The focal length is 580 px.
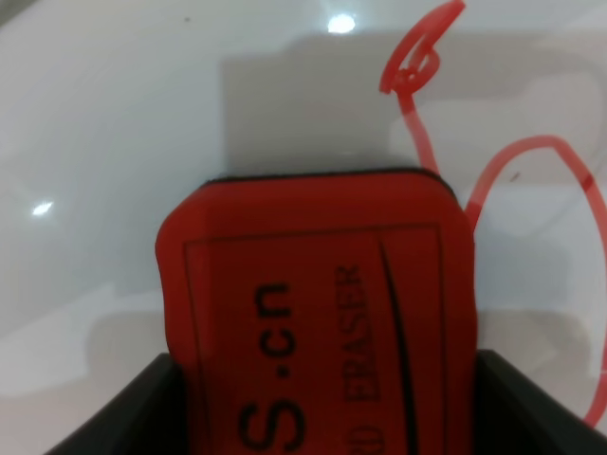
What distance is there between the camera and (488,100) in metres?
0.107

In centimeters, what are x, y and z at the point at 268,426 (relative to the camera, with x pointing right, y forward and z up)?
(-0.6, 10.2, -3.6)

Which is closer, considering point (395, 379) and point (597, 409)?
point (395, 379)

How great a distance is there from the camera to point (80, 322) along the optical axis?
4.82 inches

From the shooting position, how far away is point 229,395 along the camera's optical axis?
0.102 m

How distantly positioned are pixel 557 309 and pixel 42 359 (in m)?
0.109

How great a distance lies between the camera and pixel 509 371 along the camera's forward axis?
9.8 centimetres

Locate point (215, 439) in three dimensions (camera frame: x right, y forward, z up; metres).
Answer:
(-0.015, 0.103, -0.038)

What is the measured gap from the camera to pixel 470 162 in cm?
11.1

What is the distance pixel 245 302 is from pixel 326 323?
0.57 inches

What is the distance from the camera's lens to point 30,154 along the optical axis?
0.110 metres

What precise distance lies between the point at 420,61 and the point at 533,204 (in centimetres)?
3.6

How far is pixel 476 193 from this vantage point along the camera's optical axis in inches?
4.45

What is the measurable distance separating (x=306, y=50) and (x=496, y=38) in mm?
34

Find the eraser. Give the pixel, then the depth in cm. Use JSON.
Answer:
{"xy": [313, 314], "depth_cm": 9.9}

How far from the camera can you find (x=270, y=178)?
107 millimetres
